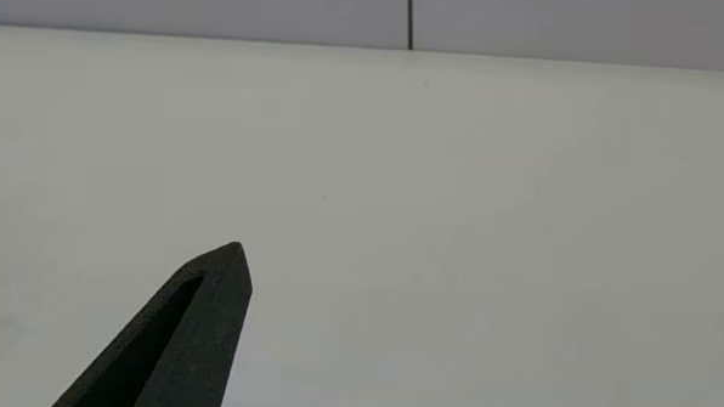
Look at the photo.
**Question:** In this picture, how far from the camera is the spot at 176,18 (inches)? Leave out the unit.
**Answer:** 30.5

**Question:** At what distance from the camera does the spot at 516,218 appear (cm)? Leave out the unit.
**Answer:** 52.6

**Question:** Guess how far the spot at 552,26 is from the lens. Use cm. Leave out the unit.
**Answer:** 71.3

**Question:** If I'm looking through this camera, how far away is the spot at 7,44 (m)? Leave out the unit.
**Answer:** 0.784

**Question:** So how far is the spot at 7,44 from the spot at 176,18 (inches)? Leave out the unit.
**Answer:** 6.0

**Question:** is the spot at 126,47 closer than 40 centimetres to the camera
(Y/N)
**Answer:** N

